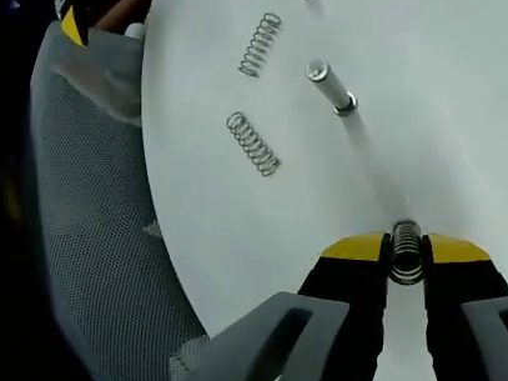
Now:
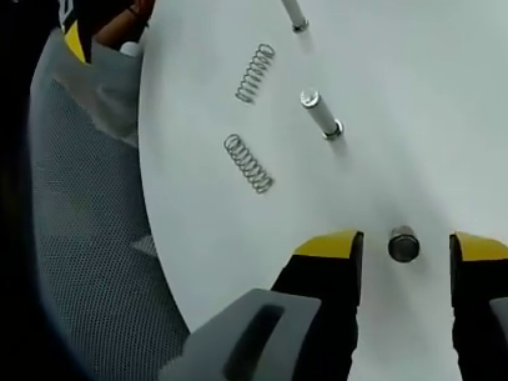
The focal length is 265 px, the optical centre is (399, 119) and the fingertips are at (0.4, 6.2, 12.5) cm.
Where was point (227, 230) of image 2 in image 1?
[233, 217]
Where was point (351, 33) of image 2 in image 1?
out of view
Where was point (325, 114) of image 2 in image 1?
[336, 87]
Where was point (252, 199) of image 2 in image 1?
[257, 182]
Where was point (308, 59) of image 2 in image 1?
[318, 26]
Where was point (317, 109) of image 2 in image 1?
[327, 82]
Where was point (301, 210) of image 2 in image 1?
[311, 194]
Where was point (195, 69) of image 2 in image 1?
[198, 44]
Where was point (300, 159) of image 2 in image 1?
[309, 137]
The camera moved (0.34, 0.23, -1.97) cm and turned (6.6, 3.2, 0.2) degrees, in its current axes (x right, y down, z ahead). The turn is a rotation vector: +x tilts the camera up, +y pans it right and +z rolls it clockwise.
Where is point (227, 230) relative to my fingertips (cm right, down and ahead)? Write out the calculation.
In image 1: (233, 217)
Lens distortion: too large to triangulate
Depth by eye ≈ 16.4 cm
Right of the camera ≈ -13.6 cm
Down from the camera ≈ 8.8 cm
Offset = (right, down, depth) - fingertips = (-13.6, 8.8, 16.4) - (0.4, 6.2, 12.5) = (-14.0, 2.6, 3.9) cm
Between the fingers? no
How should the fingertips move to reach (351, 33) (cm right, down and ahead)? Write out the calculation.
In image 1: out of view, so can't triangulate
Depth by eye ≈ 22.7 cm
Right of the camera ≈ -4.3 cm
Down from the camera ≈ -7.8 cm
Offset = (right, down, depth) - fingertips = (-4.3, -7.8, 22.7) - (0.4, 6.2, 12.5) = (-4.7, -14.0, 10.2) cm
Between the fingers? no
